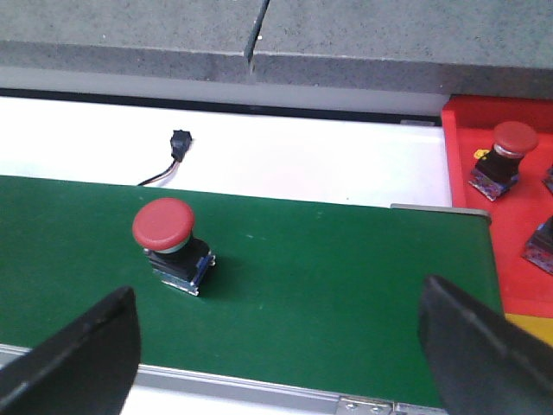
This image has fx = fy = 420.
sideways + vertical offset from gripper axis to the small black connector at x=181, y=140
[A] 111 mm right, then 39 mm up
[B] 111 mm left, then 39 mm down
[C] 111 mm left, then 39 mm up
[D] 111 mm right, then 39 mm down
B
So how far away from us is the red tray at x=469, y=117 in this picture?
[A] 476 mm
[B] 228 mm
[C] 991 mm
A
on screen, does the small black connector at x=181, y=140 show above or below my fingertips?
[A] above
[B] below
A
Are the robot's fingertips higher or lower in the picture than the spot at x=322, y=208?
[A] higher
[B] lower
B
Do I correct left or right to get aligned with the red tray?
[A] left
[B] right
B
